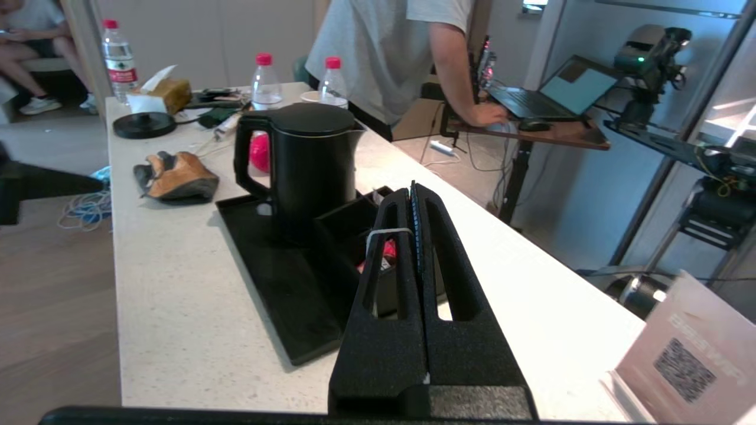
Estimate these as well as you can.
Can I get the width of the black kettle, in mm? Around 193 millimeters across.
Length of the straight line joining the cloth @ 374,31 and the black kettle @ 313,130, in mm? Around 749 millimeters.
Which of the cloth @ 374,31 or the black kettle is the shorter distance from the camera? It's the black kettle.
